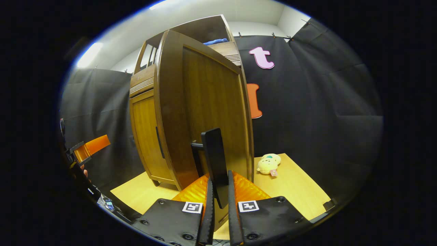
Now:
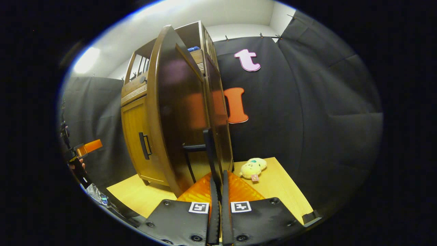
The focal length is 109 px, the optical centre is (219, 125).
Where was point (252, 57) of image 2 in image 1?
[266, 55]
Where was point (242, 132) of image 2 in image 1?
[256, 128]
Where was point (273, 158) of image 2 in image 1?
[284, 154]
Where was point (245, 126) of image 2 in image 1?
[259, 122]
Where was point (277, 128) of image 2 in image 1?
[288, 126]
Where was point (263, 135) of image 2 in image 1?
[275, 131]
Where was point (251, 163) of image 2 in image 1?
[268, 159]
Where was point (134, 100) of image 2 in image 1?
[148, 90]
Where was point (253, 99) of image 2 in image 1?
[268, 96]
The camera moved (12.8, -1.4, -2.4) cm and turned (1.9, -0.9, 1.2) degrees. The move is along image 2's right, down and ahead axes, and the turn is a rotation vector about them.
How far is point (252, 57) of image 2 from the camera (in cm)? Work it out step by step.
Same point in image 1: (266, 55)
Lens distortion: too large to triangulate
Estimated depth ≈ 76.8 cm
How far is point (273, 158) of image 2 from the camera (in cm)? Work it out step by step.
Same point in image 1: (284, 154)
Lens distortion: too large to triangulate
Estimated depth ≈ 81.5 cm
